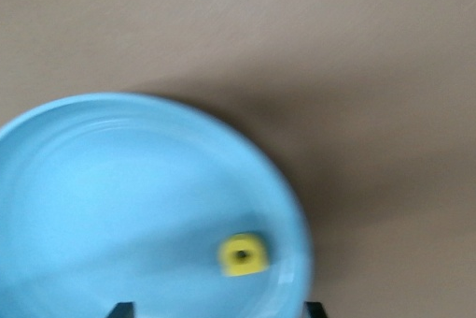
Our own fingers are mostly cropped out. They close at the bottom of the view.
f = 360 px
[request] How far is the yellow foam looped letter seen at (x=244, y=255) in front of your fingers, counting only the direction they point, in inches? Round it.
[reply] It's 2 in.
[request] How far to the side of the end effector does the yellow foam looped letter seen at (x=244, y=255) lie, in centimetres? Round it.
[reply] From here, 1 cm right.
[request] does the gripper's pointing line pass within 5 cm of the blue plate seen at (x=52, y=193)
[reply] No.
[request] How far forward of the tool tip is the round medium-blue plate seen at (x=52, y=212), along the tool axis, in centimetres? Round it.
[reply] 6 cm in the pointing direction.
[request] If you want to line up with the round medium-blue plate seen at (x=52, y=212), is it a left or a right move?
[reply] Left, I think.
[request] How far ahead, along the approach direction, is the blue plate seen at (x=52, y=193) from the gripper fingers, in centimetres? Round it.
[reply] I'd say 6 cm.
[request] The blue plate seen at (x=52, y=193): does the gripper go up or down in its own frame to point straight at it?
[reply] It's up.
